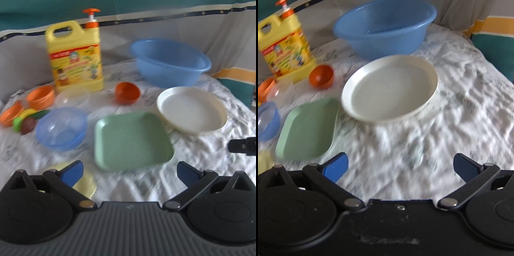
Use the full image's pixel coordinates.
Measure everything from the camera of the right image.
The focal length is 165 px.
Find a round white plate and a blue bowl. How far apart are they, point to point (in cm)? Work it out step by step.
Round white plate: at (390, 88), depth ≈ 31.9 cm
Blue bowl: at (263, 121), depth ≈ 31.2 cm
Difference across the image ≈ 33.9 cm
Depth difference = 31.9 - 31.2 = 0.7 cm
Distance = √(difference across the image² + depth difference²) = √(33.9² + 0.7²) = 33.9 cm
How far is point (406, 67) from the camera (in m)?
0.355
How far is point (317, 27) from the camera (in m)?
0.457
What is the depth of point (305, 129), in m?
0.290
